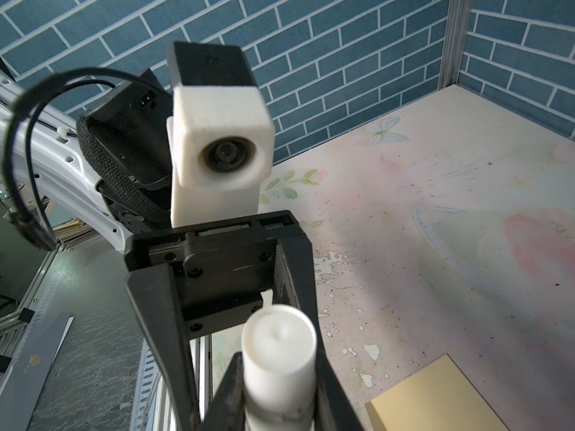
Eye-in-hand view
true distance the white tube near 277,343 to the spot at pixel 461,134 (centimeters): 63.4
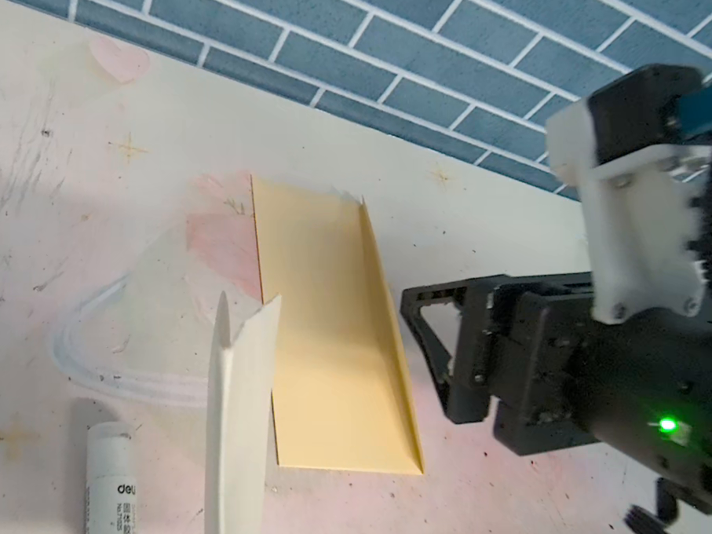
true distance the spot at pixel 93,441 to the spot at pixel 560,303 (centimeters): 22.2
